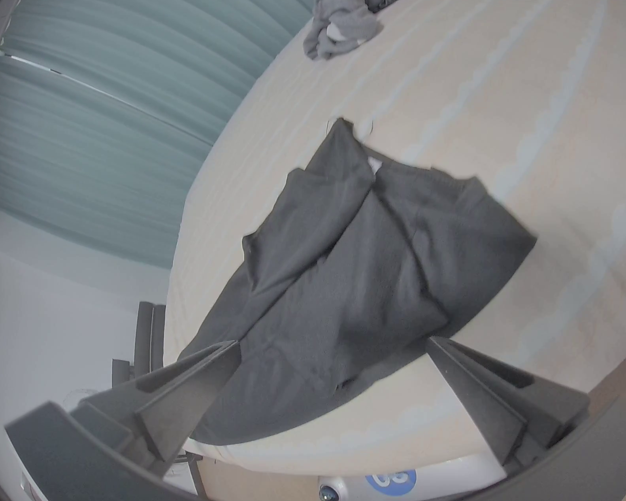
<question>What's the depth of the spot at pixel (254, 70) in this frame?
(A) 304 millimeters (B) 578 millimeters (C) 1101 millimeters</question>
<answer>(C)</answer>
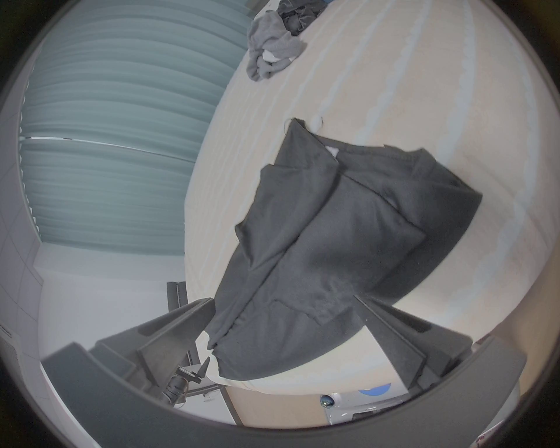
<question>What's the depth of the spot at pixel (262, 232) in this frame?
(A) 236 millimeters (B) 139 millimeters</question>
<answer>(A)</answer>
